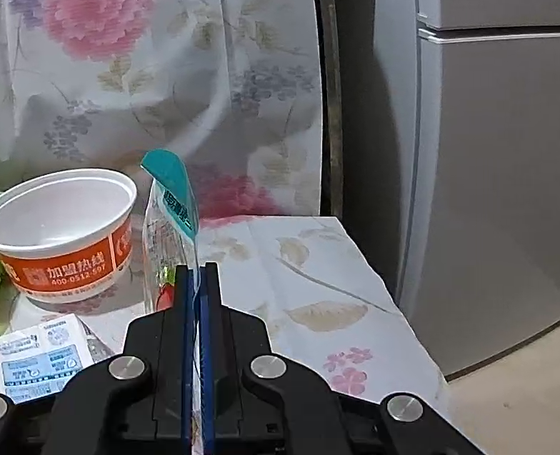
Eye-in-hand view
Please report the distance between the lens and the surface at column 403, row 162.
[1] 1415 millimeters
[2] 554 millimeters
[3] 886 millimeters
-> [2] 554 millimeters
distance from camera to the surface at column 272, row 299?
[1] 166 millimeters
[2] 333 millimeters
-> [2] 333 millimeters
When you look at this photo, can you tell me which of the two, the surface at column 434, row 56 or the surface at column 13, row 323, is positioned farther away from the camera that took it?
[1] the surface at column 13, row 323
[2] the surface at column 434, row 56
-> [2] the surface at column 434, row 56
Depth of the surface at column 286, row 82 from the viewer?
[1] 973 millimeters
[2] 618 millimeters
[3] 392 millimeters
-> [3] 392 millimeters
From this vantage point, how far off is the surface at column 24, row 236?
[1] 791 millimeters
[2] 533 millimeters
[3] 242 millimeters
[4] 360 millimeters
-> [4] 360 millimeters
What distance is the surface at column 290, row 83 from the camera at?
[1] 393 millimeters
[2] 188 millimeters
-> [1] 393 millimeters
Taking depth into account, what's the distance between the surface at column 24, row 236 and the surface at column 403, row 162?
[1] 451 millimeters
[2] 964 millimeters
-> [1] 451 millimeters
